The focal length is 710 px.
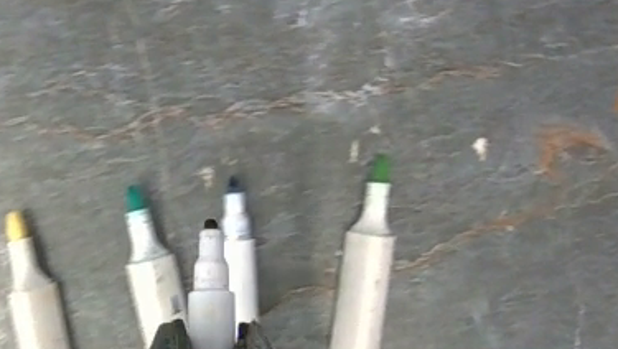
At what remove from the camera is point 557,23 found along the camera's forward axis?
0.20m

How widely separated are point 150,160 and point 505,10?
10.0cm

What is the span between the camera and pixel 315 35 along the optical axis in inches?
7.60

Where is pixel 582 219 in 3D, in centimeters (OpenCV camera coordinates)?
(7.2, 1.3, 19.8)

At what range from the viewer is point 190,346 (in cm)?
12.1

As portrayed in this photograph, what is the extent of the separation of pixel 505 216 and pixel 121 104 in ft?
0.35

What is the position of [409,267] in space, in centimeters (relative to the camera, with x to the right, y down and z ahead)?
(2.7, 2.5, 19.4)

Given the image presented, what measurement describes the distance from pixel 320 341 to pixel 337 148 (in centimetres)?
5.2

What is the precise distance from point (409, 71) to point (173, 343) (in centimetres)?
10.4

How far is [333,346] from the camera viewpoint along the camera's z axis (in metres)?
0.19

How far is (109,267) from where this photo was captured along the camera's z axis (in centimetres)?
18.7

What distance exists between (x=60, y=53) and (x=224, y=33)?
44 mm

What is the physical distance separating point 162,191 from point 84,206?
0.02m

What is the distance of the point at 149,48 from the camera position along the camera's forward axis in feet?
0.62

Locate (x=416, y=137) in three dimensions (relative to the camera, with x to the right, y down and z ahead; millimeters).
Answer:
(28, -9, 195)

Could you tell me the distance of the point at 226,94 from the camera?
191 millimetres

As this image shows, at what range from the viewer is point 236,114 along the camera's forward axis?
19.1cm

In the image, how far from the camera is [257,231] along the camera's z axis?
7.51 inches
